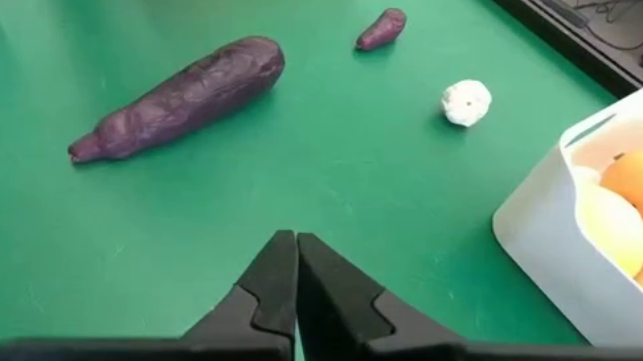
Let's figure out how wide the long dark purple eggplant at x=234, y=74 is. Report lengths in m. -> 0.036 m
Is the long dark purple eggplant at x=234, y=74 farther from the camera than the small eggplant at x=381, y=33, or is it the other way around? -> the small eggplant
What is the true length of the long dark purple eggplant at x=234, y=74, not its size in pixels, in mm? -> 158 mm
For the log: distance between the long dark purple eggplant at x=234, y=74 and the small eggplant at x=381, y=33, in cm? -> 15.6 cm
